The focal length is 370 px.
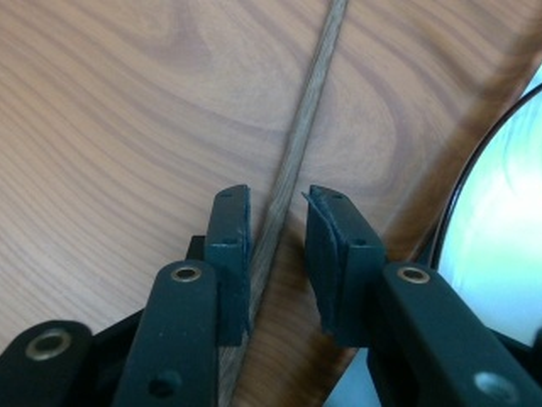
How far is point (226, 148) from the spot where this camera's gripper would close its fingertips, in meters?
0.030

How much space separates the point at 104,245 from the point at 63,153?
0.033m

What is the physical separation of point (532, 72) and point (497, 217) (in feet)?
0.182

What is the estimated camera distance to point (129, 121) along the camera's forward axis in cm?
11.8

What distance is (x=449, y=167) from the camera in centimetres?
12.4

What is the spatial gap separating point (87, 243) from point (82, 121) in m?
0.040

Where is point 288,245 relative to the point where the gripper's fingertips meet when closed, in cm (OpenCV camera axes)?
(0.4, 0.6, 0.1)

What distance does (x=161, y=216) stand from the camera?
0.112m

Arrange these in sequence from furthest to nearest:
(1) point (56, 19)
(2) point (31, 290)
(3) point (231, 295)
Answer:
(1) point (56, 19) > (2) point (31, 290) > (3) point (231, 295)

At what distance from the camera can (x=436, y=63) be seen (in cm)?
13.5

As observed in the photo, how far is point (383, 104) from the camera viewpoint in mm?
129

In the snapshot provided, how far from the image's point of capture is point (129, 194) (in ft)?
0.369

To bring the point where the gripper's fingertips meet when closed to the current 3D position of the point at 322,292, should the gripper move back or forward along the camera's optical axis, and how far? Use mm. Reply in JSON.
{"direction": "back", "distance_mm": 29}

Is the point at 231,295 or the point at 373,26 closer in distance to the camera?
the point at 231,295

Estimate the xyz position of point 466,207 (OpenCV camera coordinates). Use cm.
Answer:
(5.5, 0.1, 10.8)

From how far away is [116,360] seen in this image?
0.063 m

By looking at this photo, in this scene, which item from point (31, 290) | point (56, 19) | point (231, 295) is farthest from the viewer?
point (56, 19)

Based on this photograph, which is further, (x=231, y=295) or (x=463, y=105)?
(x=463, y=105)

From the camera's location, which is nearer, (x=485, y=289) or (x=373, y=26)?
(x=485, y=289)

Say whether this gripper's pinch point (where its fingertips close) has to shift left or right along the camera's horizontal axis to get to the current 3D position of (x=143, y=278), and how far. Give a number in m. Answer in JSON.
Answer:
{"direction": "left", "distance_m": 0.039}

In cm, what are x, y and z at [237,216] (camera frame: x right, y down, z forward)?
(-0.7, 0.3, 7.8)

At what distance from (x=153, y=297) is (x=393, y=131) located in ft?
0.323

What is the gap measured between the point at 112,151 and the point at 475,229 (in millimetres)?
113

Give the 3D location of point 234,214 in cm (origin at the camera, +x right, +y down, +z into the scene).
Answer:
(-0.8, 0.2, 8.0)

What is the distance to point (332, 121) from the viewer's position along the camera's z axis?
125mm

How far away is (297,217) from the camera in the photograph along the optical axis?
0.381ft

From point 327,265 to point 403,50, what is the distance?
0.310ft
